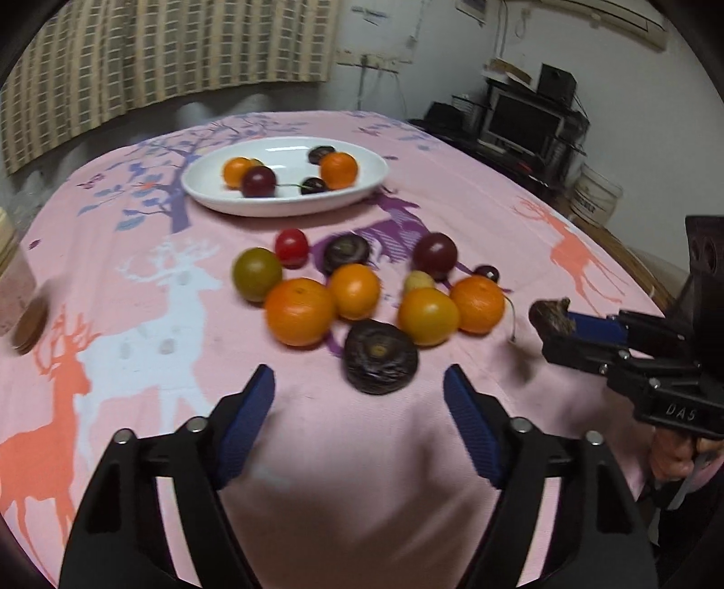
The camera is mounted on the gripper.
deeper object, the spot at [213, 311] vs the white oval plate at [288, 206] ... the white oval plate at [288, 206]
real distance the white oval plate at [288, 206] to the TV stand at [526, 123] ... 60 inches
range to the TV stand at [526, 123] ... 42 inches
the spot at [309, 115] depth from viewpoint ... 24 inches
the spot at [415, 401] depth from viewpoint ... 6 inches
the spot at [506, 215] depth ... 14 inches
